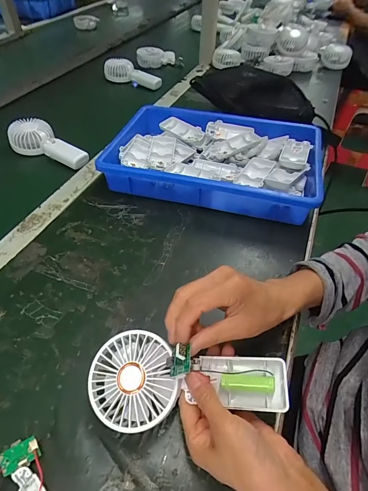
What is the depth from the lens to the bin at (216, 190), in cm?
57.2
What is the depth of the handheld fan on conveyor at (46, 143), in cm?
65.5
